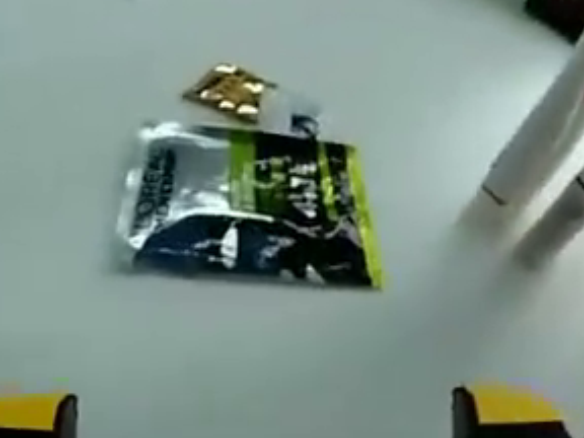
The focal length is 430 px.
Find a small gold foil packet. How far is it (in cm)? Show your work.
Pixel: (228, 88)
Edge pixels: (201, 78), (260, 101)
Apparent size = √((260 - 201)² + (101 - 78)²) = 63 px
True size ≈ 5.4 cm
Distance from the camera = focal length · true size / apparent size = 430 · 5.4 / 63 = 36.9 cm
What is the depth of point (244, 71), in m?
0.368
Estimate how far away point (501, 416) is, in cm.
7.5
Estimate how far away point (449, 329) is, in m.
0.233
